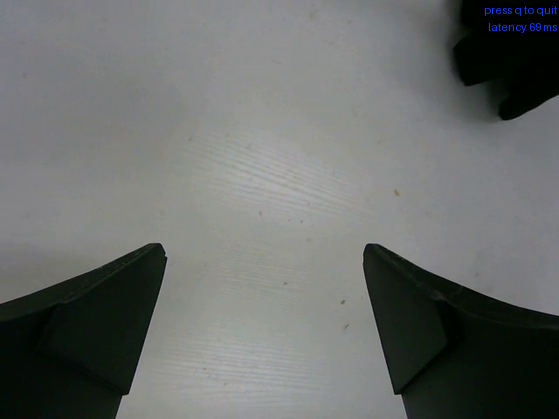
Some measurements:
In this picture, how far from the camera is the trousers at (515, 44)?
0.354 meters.
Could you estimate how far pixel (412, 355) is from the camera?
0.097 meters.
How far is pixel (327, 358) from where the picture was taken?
0.355 meters.
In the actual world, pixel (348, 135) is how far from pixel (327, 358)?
0.234 meters.
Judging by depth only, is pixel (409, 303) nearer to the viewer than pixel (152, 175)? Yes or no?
Yes.
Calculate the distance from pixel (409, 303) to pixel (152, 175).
0.247 meters.
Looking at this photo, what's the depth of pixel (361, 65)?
0.363 meters.
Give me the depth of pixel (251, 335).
0.324 meters.
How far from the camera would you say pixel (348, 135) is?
0.359 meters.
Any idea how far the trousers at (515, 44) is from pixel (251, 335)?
0.402 meters.
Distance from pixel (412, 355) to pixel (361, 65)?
0.336 meters.
